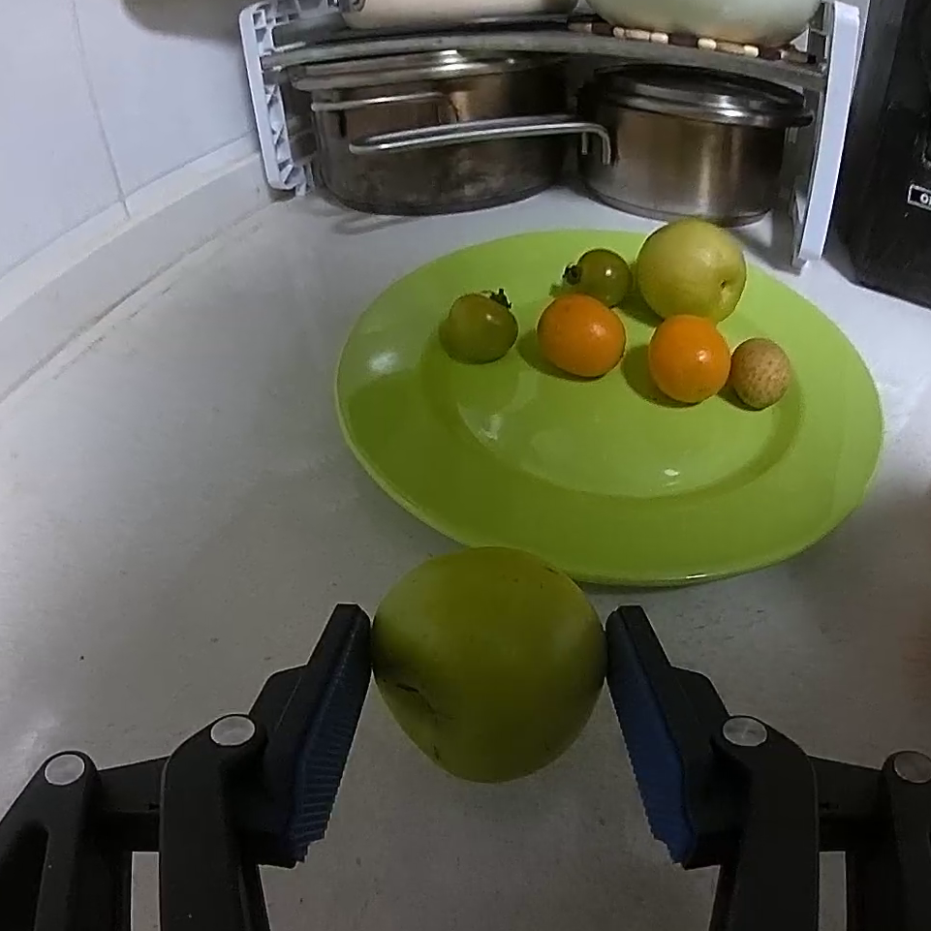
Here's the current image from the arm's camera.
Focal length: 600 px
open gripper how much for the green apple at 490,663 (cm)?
I'd say 4.5 cm.

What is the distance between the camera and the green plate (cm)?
The green plate sits about 18.1 cm away.

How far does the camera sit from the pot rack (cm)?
The camera is 25.9 cm from the pot rack.

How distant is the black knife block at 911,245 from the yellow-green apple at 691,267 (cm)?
Straight line: 18.0 cm.

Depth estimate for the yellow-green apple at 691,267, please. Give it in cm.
23.6 cm from the camera.

